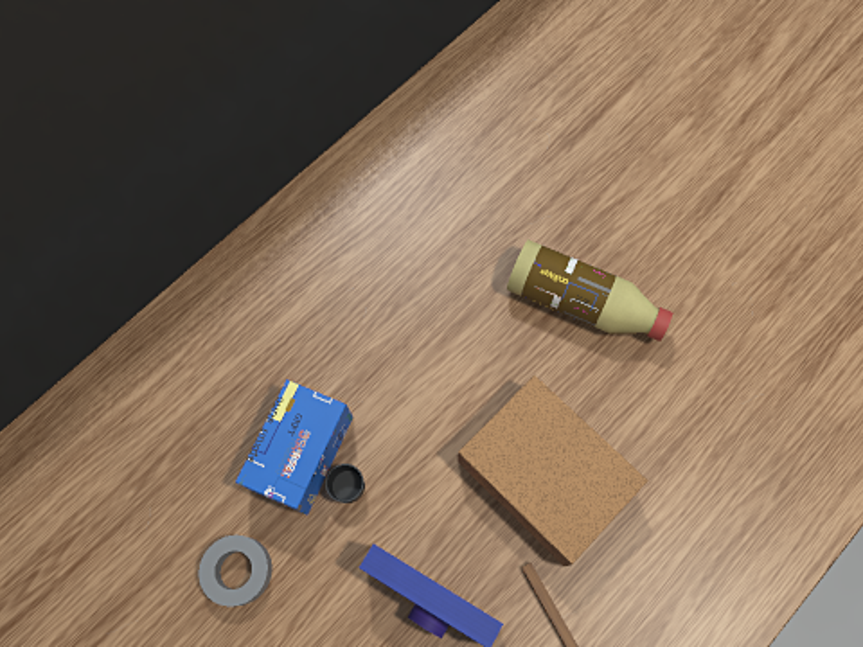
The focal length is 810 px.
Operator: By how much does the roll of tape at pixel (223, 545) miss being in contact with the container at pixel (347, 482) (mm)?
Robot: 73mm.
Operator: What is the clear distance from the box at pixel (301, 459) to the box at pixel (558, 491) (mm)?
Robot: 106mm.
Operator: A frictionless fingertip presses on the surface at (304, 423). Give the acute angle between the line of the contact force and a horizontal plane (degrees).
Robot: 90 degrees.
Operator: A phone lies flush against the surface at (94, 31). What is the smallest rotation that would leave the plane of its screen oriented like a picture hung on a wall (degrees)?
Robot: 0 degrees.
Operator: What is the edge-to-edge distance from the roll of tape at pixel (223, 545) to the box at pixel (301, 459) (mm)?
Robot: 37mm.
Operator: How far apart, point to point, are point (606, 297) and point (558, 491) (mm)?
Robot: 183mm.
